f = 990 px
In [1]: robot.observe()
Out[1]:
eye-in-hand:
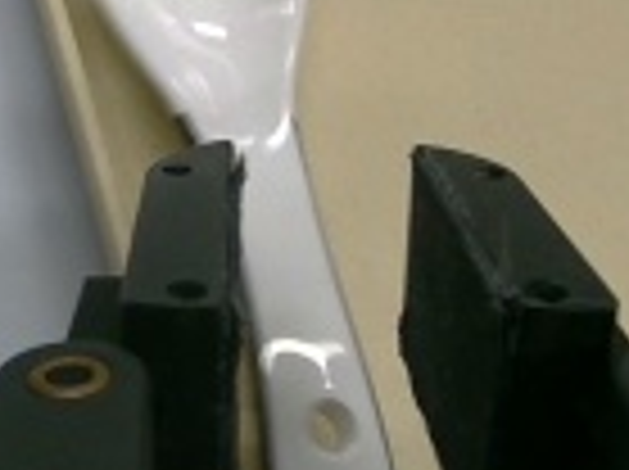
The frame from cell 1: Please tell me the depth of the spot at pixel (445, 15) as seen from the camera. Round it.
0.19 m
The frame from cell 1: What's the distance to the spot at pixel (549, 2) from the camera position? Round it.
0.20 m
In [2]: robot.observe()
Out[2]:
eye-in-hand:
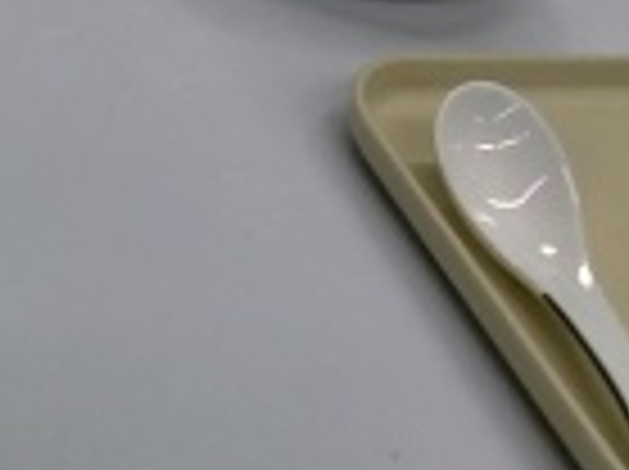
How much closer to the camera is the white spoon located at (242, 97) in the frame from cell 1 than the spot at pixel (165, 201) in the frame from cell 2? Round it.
0.10 m
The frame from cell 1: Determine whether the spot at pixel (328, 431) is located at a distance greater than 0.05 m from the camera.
Yes
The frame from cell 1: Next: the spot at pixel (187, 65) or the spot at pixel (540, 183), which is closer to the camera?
The spot at pixel (187, 65)
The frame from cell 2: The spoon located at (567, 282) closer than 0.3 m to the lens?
Yes
